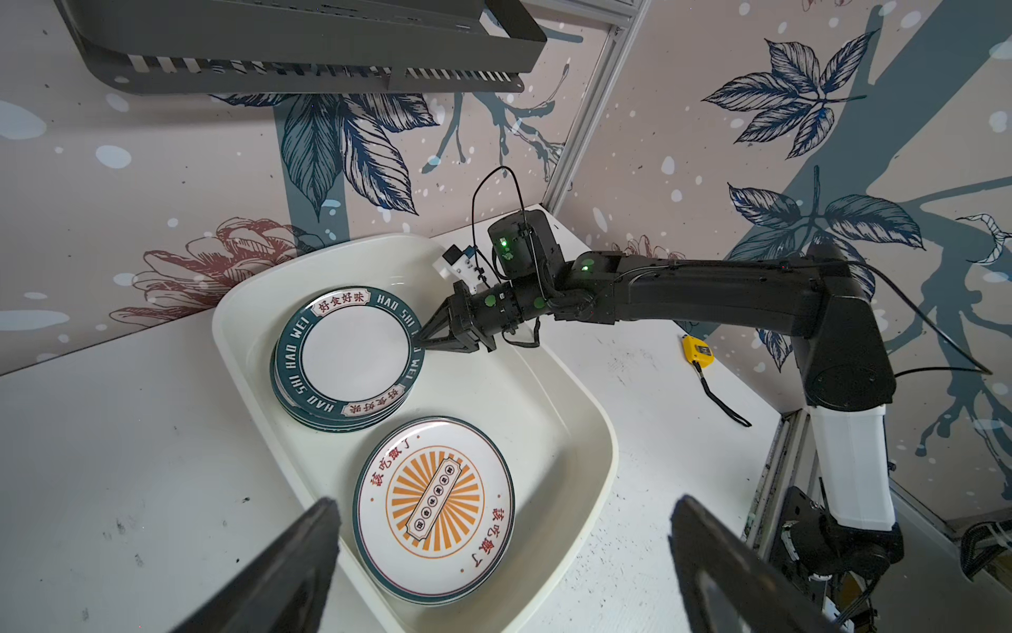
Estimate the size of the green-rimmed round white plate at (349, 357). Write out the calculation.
Physical size: about 18.4 cm
Opposite edges: (315, 298), (383, 410)
Apparent size = sqrt((383 - 315)^2 + (410 - 298)^2) = 131 px
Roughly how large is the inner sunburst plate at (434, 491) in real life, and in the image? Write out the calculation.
Physical size: about 18.0 cm
Opposite edges: (352, 510), (513, 510)
Apparent size = 513 - 352 = 161 px
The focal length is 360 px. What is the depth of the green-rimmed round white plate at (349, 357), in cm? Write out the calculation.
Depth = focal length * physical size / apparent size = 360 * 18.4 / 131 = 50.6 cm
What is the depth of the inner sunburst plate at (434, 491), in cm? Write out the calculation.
Depth = focal length * physical size / apparent size = 360 * 18.0 / 161 = 40.2 cm
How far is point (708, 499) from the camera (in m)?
0.54
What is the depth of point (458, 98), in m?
0.60
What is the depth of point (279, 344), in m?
0.46
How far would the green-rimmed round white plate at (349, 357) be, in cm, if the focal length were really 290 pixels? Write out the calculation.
Depth = focal length * physical size / apparent size = 290 * 18.4 / 131 = 40.7 cm
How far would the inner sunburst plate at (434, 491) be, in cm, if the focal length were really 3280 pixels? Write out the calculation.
Depth = focal length * physical size / apparent size = 3280 * 18.0 / 161 = 366.7 cm
